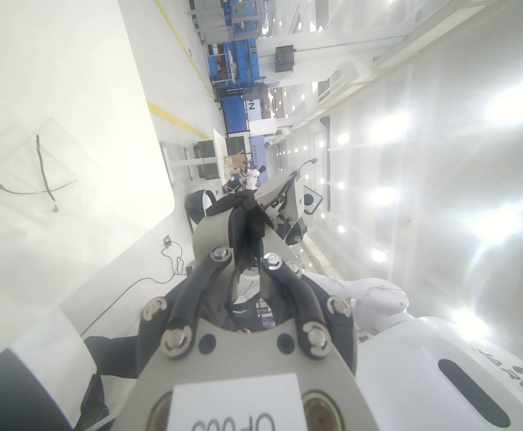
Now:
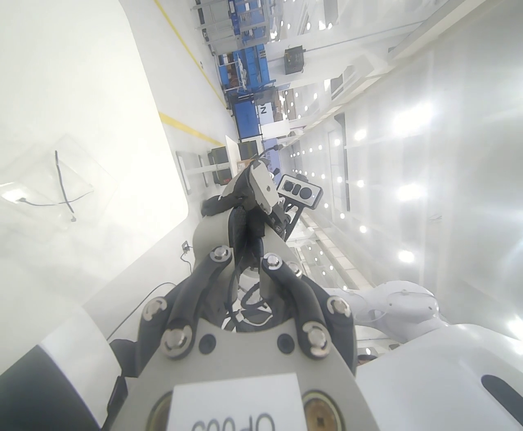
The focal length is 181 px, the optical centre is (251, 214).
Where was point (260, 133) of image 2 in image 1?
[247, 129]
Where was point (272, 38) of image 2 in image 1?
[263, 34]
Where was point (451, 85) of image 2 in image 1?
[425, 99]
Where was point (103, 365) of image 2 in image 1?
[77, 363]
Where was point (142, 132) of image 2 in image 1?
[130, 120]
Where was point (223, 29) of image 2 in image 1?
[214, 18]
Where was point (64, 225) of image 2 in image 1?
[46, 216]
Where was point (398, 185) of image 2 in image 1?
[375, 189]
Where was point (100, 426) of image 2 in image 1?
[73, 426]
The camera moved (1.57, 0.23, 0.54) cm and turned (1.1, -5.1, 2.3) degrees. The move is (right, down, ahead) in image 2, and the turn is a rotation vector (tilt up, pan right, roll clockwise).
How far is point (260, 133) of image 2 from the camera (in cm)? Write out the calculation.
Same point in image 1: (247, 129)
Lens distortion: small
Without the rotation = (247, 129) rotated by (-1.1, 5.1, -2.3) degrees = (260, 133)
Disparity in x = 260 − 260 = 0 px, too small to triangulate
Estimated depth ≈ 566.0 cm
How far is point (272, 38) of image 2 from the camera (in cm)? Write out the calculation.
Same point in image 1: (263, 34)
Lens distortion: small
Without the rotation = (263, 34) rotated by (-1.1, 5.1, -2.3) degrees = (272, 39)
Disparity in y = 39 − 38 = 1 px, too small to triangulate
Estimated depth ≈ 467.5 cm
